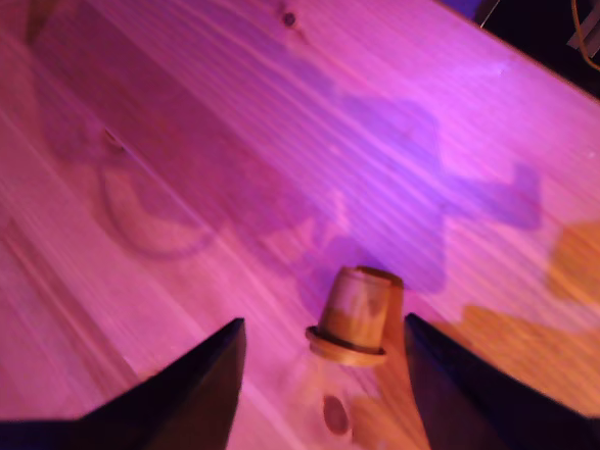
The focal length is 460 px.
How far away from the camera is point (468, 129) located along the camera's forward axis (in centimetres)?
16.3

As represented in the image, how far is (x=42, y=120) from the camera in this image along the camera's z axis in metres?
0.270

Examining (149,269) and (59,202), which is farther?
(59,202)

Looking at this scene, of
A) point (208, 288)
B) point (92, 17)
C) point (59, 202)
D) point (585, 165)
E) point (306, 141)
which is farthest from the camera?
point (59, 202)

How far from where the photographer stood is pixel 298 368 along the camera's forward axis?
0.202 m

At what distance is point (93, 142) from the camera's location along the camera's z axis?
252 millimetres

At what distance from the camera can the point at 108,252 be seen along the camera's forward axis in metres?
0.253

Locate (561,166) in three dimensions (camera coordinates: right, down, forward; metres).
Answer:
(0.085, -0.019, 0.150)

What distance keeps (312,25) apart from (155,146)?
0.321ft

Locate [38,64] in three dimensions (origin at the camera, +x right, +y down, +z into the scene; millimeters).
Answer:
(-150, -92, 268)

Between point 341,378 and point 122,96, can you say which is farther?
point 122,96

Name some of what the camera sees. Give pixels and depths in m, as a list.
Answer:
- capsule [357, 316]: 0.168 m

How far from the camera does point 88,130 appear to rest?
0.253m

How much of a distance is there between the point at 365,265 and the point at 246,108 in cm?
8.7

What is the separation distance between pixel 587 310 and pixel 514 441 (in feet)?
0.337

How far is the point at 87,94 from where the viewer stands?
25.1 centimetres

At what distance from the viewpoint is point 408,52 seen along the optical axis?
170 millimetres

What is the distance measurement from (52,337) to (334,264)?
19.4 centimetres
